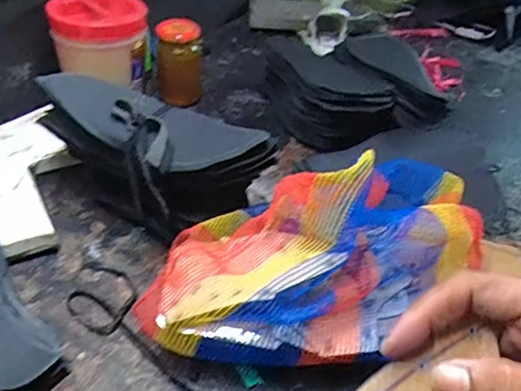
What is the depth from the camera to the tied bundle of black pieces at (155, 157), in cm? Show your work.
Edge pixels: (34, 79), (276, 155)
True span across the line of sight ≈ 24.5 cm
Span in the image = √((276 − 34)² + (155 − 79)²) = 254 px
Focal length ≈ 510 px
Depth = focal length × true span / span in the image = 510 × 24.5 / 254 = 49.2 cm
